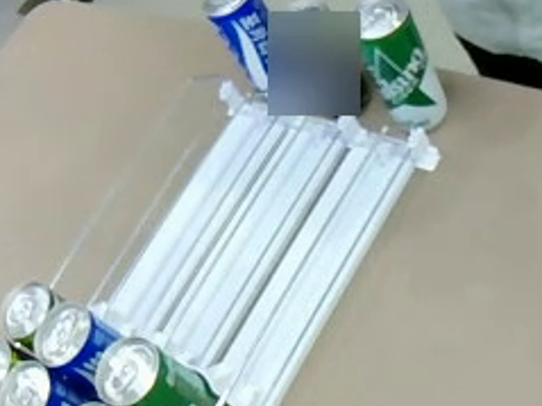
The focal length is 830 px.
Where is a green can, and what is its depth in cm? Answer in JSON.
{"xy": [395, 53], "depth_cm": 64.7}
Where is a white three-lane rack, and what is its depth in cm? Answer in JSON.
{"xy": [234, 268], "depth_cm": 72.2}
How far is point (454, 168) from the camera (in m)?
0.704
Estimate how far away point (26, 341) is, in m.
0.611
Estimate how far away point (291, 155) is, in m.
0.761
